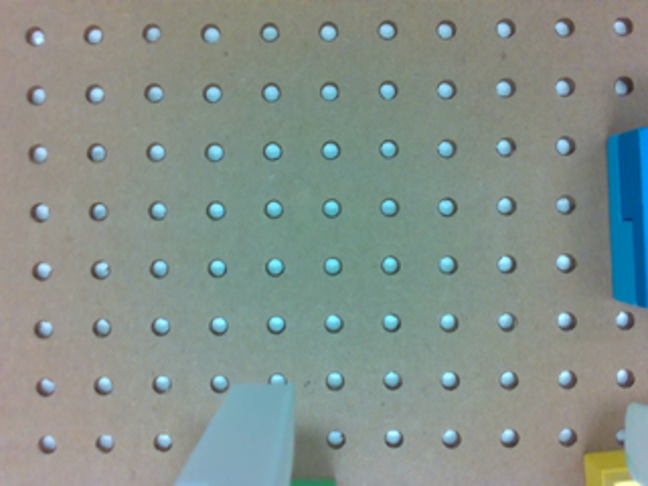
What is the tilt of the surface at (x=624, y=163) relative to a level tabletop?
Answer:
About 85 deg.
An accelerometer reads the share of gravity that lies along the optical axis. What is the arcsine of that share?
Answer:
About 89 deg.
